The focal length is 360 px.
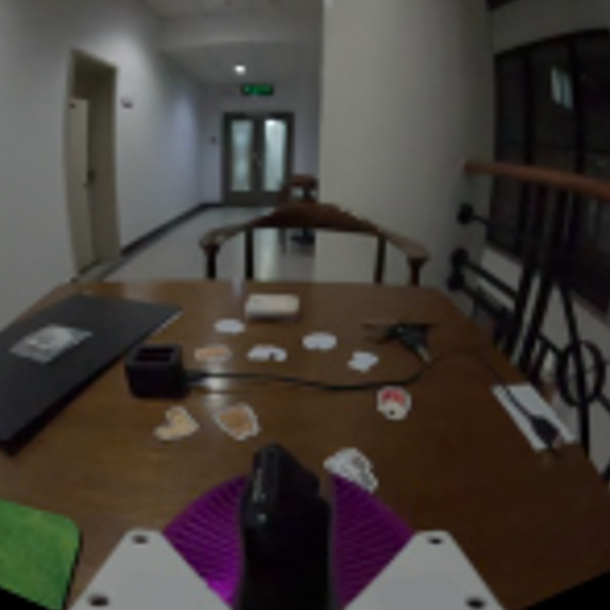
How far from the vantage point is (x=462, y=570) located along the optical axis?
67 mm

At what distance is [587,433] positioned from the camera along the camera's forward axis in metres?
0.615

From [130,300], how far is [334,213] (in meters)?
0.846

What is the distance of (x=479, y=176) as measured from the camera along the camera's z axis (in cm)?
133.4

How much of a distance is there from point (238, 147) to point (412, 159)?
5786 millimetres

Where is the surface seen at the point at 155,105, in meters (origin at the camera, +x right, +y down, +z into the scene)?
(-1.791, -2.548, 3.741)

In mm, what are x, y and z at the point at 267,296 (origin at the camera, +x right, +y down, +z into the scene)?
(-51, -12, 496)

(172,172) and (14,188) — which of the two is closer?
(14,188)

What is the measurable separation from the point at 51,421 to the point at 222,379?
169mm

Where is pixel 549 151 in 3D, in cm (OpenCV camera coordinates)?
(340.6, -225.6, 381.0)

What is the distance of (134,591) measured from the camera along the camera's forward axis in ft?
0.187

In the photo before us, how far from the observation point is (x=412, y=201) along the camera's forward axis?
1.354 m

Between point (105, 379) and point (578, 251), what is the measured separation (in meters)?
4.809

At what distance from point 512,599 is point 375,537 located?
0.486 ft

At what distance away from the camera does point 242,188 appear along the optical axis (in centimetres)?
659.3

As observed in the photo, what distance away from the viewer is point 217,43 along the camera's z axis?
140.50 inches

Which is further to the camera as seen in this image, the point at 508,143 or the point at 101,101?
the point at 508,143

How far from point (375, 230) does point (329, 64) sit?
910 mm

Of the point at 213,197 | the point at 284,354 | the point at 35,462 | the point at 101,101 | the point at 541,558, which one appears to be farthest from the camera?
the point at 213,197

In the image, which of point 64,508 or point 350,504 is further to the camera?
point 64,508

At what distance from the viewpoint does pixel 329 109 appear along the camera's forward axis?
1.489m

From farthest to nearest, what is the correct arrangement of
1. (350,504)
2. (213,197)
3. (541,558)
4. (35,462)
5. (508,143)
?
1. (213,197)
2. (508,143)
3. (35,462)
4. (541,558)
5. (350,504)

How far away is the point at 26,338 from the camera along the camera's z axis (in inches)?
14.19
